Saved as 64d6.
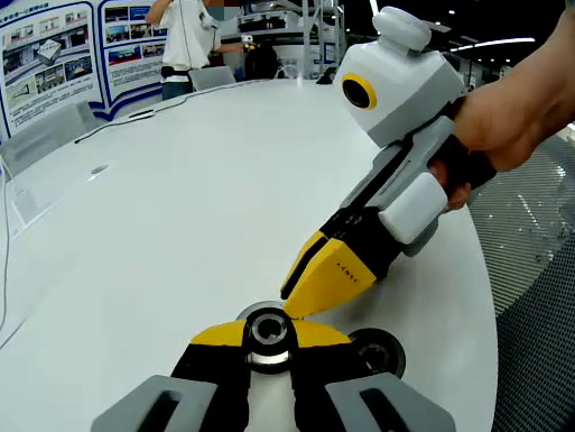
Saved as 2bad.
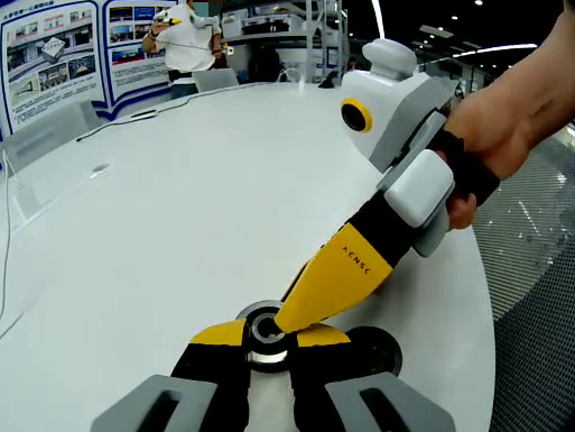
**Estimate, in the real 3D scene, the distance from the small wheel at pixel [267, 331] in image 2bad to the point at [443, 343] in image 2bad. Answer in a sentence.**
Taking depth into account, the small wheel at pixel [267, 331] in image 2bad and the point at [443, 343] in image 2bad are 12.4 cm apart.

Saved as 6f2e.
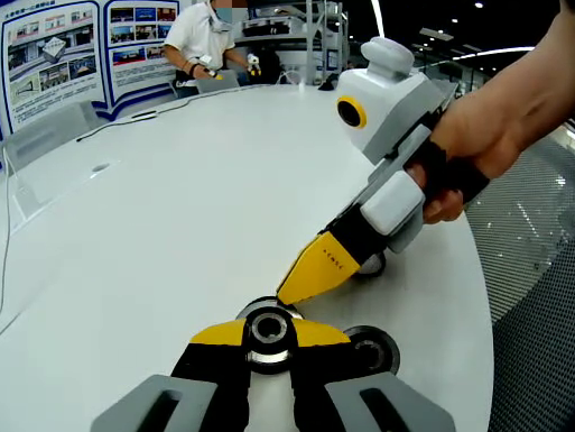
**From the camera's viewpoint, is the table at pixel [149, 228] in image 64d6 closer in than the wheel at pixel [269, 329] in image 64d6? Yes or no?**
No

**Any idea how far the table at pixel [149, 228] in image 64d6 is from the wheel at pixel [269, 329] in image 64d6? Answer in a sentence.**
The 3D distance between the table at pixel [149, 228] in image 64d6 and the wheel at pixel [269, 329] in image 64d6 comes to 16.7 cm.

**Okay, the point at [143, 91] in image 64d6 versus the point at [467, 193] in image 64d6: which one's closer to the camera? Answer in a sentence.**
Measured from the camera, the closer of the point at [143, 91] in image 64d6 and the point at [467, 193] in image 64d6 is the point at [467, 193] in image 64d6.

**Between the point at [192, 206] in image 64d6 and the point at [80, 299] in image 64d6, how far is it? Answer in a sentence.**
In the real scene, the point at [80, 299] in image 64d6 and the point at [192, 206] in image 64d6 are separated by 15.8 cm, point to point.

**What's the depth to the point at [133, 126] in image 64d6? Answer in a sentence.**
Relative to the camera, the point at [133, 126] in image 64d6 sits at a depth of 59.3 cm.

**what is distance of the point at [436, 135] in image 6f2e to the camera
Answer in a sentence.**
Measured from the camera, the point at [436, 135] in image 6f2e is 12.0 cm away.

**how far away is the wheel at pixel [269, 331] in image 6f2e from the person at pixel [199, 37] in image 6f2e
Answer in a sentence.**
The actual distance between the person at pixel [199, 37] in image 6f2e and the wheel at pixel [269, 331] in image 6f2e is close to 162.1 cm.

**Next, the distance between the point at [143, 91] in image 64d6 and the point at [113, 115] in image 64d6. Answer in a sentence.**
The point at [143, 91] in image 64d6 and the point at [113, 115] in image 64d6 are 44.2 cm apart.

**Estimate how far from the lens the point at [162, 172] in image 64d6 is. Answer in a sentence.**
The camera depth at the point at [162, 172] in image 64d6 is 31.8 cm.

